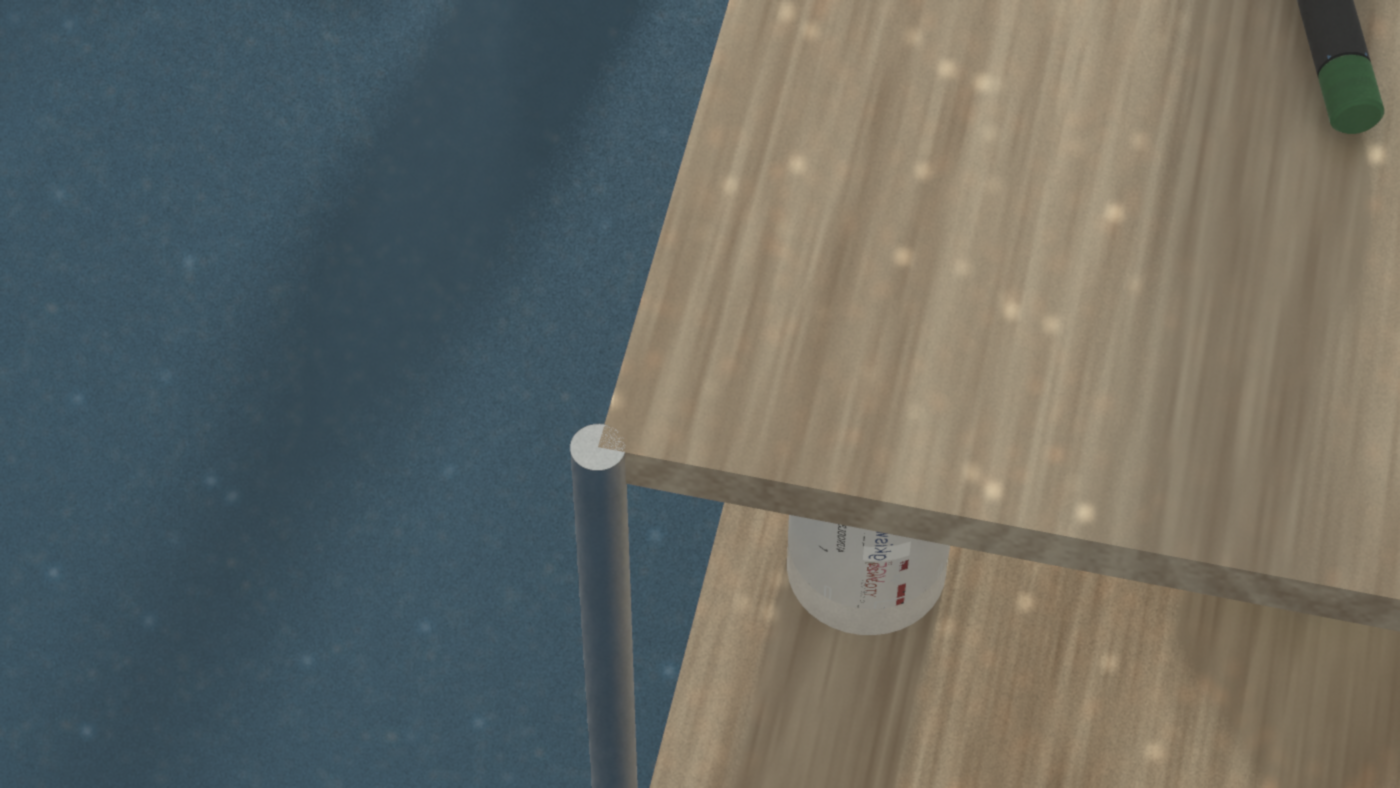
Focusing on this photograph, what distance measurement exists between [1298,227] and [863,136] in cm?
9.9

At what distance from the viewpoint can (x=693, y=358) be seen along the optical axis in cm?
63.6

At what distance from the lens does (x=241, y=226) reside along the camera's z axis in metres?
1.24

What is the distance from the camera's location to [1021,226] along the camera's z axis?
25.85 inches

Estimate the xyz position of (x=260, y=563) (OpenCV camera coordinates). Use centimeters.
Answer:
(-17.0, 6.5, 114.3)

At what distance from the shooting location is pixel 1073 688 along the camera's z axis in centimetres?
84.5

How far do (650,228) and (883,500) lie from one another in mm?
630

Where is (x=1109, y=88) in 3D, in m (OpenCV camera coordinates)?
(0.094, -0.070, 0.679)

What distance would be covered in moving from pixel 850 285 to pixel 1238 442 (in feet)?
0.30

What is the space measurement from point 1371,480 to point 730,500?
0.13 m

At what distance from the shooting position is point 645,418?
62.7 cm

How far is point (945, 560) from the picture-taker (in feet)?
2.78

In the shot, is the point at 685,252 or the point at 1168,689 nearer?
the point at 685,252

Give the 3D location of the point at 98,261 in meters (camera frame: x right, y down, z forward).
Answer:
(-0.249, -0.055, 1.226)

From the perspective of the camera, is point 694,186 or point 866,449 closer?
point 866,449

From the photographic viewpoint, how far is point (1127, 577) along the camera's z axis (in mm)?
618

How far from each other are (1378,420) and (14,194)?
2.492ft

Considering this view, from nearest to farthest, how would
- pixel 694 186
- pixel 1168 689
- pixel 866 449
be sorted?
pixel 866 449 < pixel 694 186 < pixel 1168 689

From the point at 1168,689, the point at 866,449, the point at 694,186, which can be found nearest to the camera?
the point at 866,449

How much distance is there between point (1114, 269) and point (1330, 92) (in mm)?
67

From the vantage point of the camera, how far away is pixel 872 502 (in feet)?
2.02

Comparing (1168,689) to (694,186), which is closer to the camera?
(694,186)

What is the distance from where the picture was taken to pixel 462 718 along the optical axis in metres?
1.10
